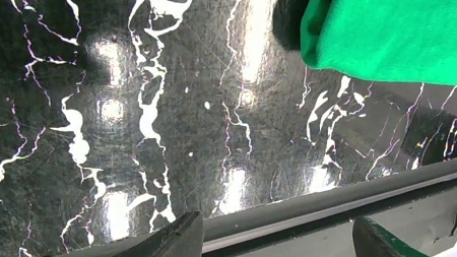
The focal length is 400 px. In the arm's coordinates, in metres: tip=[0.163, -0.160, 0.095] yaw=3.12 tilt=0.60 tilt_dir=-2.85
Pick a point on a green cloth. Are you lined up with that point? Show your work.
Green cloth: pixel (435, 3)
Going straight down, the gripper lands at: (189, 117)
Gap right in the picture ≈ 0.135 m
Gap up in the picture ≈ 0.045 m
Picture right, in the arm's axes = (cos(yaw), sin(yaw)) = (cos(3.12), sin(3.12)) = (-1.000, 0.022)
Picture up, in the arm's axes = (-sin(yaw), cos(yaw)) = (-0.022, -1.000)
Move = gap right * picture right + gap up * picture up = 0.135 * (-1.000, 0.022) + 0.045 * (-0.022, -1.000) = (-0.136, -0.042) m
New position = tip + move = (0.163, -0.160) + (-0.136, -0.042) = (0.027, -0.202) m
Distance to move = sqrt((-0.136)^2 + (-0.042)^2) = 0.142 m
Lined up (within 0.02 m)? 0.142 >= 0.02, so no
